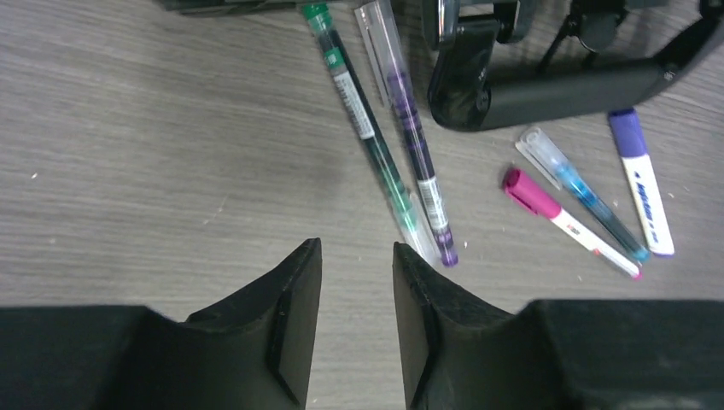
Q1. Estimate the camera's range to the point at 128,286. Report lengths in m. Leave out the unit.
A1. 0.178

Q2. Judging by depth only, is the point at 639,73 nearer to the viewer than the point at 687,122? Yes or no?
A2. yes

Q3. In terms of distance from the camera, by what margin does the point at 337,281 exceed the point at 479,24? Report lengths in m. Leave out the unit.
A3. 0.083

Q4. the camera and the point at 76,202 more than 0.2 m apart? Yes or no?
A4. no

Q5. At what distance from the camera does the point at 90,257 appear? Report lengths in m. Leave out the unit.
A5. 0.168

